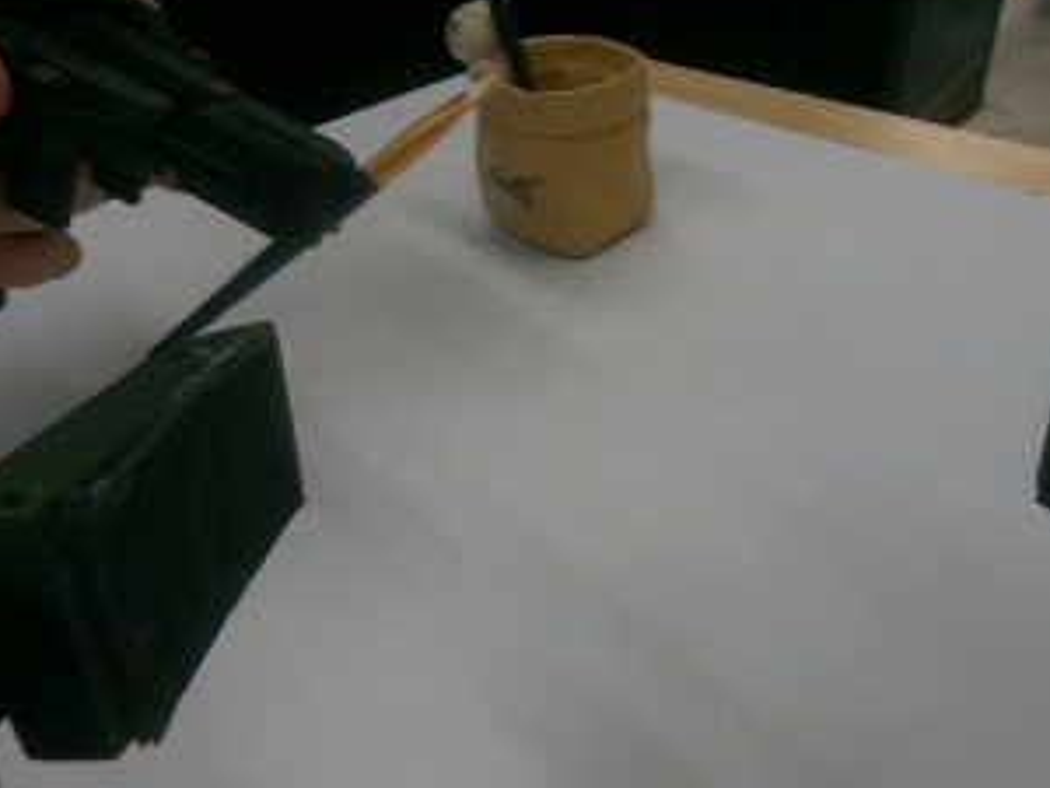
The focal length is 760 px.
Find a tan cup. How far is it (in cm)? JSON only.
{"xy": [561, 131], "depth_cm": 30.9}
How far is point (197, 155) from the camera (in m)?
0.192
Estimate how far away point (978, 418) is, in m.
0.248
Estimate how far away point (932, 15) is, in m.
1.586
